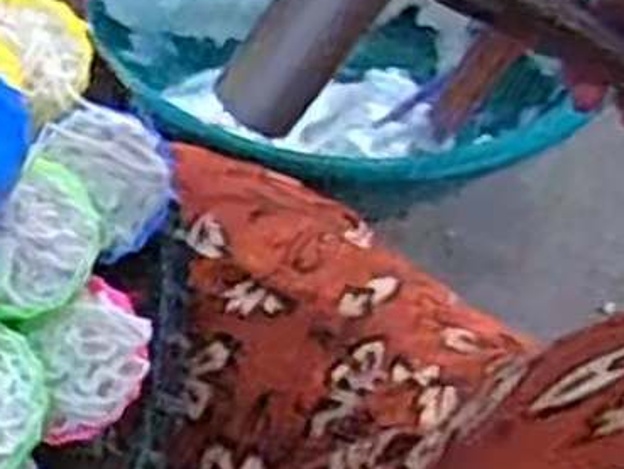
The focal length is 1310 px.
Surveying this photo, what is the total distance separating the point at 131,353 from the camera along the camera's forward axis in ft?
1.49

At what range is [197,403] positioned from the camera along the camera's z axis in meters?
0.66

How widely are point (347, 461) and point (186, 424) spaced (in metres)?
0.13

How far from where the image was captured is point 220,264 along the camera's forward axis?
662 millimetres

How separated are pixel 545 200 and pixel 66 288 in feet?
1.79

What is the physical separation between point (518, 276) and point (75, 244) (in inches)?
21.62

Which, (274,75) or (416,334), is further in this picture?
(416,334)

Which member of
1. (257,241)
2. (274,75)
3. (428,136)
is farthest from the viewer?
(428,136)

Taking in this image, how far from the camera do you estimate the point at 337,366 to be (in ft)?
2.12

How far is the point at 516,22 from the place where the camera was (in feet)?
1.51

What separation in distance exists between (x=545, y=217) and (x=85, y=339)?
1.784ft

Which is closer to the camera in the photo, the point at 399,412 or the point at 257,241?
the point at 399,412

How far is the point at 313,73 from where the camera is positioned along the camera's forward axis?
0.48 metres

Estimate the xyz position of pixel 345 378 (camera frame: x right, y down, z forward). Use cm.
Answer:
(1.6, 7.0, 64.6)

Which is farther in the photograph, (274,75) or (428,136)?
(428,136)

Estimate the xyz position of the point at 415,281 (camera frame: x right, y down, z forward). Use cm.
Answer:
(5.3, 2.5, 69.8)

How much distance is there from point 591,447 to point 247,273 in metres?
0.32

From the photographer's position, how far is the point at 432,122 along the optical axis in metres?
0.81

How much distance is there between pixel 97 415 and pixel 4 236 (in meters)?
0.07

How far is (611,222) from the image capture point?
0.94m

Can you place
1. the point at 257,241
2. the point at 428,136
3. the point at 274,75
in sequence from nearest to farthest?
the point at 274,75, the point at 257,241, the point at 428,136

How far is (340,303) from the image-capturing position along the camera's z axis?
66.6 centimetres

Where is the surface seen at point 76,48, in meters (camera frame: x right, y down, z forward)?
(-0.091, -0.073, 0.506)
